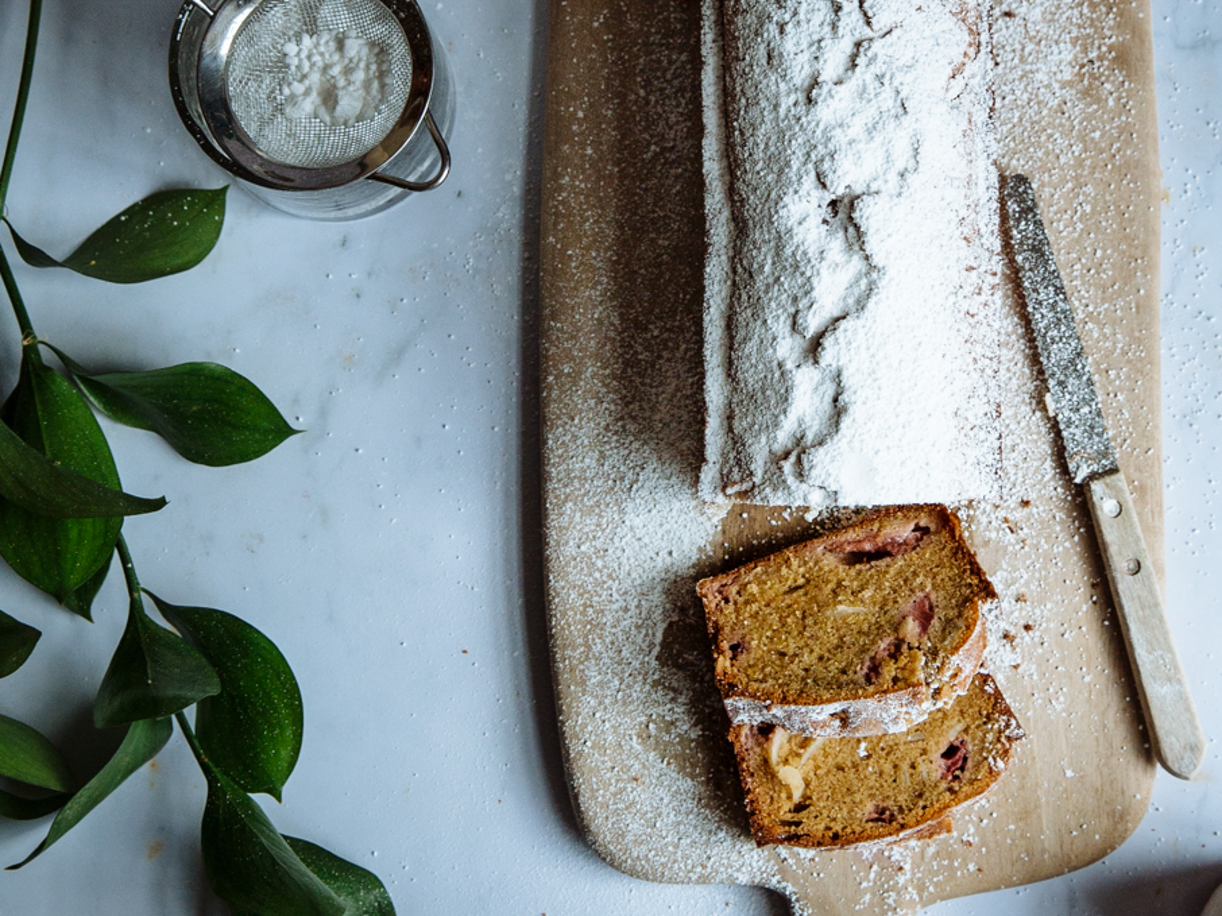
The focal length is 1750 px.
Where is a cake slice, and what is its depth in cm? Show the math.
Pixel: (851, 627)
Opposite edges: (715, 672), (987, 582)
Size in pixels = √((987 - 715)² + (672 - 582)²) = 287 px
Real size ≈ 9.7 cm
Distance from the camera = focal length × real size / size in pixels = 1750 × 9.7 / 287 = 59.1 cm
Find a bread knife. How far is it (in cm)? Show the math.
Pixel: (1103, 484)
Opposite edges: (1009, 174), (1186, 779)
Size in pixels = √((1186 - 1009)² + (779 - 174)²) = 630 px
Real size ≈ 22.0 cm
Distance from the camera = focal length × real size / size in pixels = 1750 × 22.0 / 630 = 61.1 cm
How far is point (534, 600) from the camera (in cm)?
62.3
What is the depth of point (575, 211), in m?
0.615
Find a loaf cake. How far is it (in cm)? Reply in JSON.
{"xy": [849, 174], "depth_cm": 54.9}
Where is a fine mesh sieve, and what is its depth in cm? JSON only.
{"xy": [312, 77], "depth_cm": 58.4}
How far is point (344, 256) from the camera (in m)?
0.622
